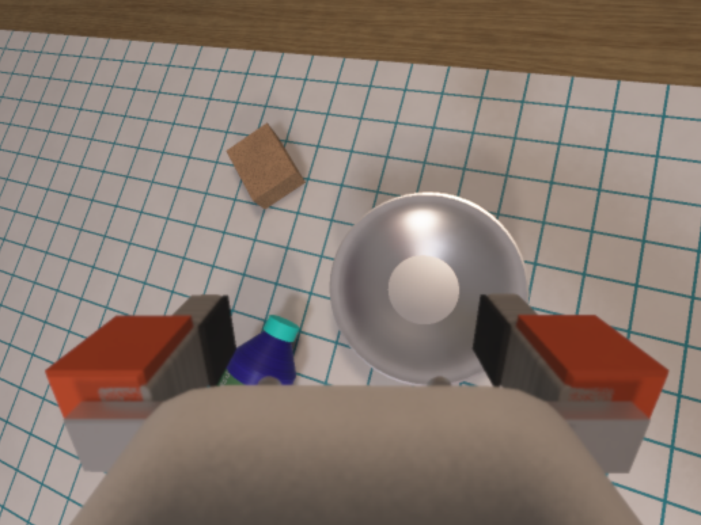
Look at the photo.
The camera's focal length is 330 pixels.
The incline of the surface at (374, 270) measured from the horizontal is 31°.
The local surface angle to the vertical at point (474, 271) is 59°.
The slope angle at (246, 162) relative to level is 0°.
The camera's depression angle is 74°.
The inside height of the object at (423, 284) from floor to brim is 0.041 m.
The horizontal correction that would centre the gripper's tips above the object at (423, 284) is 0.039 m.
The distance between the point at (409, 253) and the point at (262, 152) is 0.183 m.
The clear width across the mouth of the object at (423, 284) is 0.156 m.
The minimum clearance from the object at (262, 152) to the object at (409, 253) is 0.089 m.
